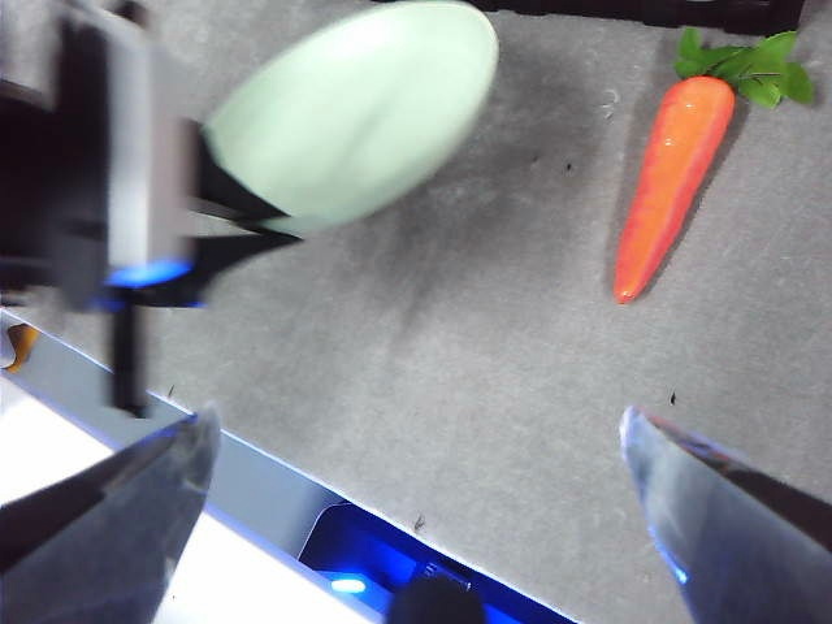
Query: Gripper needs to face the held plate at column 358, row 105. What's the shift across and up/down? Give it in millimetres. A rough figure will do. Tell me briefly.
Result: Roughly 42 mm left and 59 mm up.
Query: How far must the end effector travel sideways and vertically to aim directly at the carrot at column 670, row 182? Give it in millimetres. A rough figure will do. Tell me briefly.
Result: 140 mm right and 19 mm up should do it.
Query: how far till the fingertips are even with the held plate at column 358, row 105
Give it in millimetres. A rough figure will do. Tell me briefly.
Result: Roughly 276 mm ahead of the tips.
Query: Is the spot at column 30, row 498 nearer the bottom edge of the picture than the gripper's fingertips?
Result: Yes.
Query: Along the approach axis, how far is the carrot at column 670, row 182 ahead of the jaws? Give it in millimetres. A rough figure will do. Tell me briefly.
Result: Approx. 224 mm.
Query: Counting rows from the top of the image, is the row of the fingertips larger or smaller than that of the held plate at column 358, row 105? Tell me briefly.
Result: The row number is larger for the fingertips.
